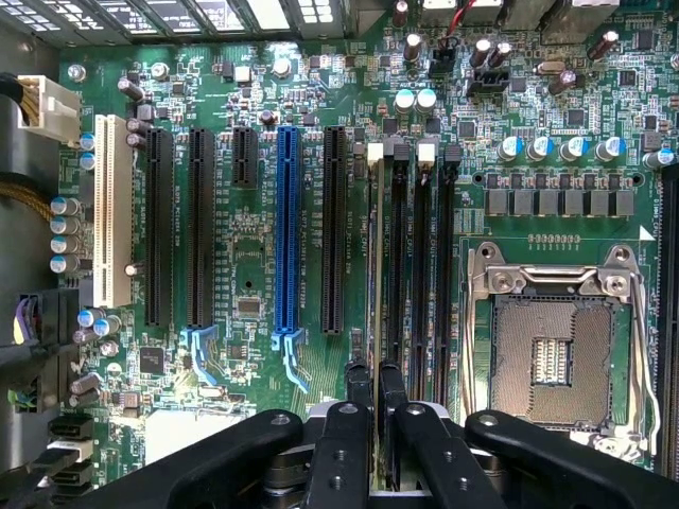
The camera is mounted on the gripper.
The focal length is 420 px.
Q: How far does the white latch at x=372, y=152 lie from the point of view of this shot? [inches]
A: Estimated at 6.7 in.
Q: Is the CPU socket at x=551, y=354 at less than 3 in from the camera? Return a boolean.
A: False
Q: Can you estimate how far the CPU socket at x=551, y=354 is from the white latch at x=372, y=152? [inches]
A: Around 4.6 in.
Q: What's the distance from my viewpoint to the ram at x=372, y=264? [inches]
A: About 7.3 in from the camera.
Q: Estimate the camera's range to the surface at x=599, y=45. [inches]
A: I'd estimate 6.7 in.
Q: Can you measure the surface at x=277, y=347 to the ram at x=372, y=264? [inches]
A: Around 2.2 in, point to point.
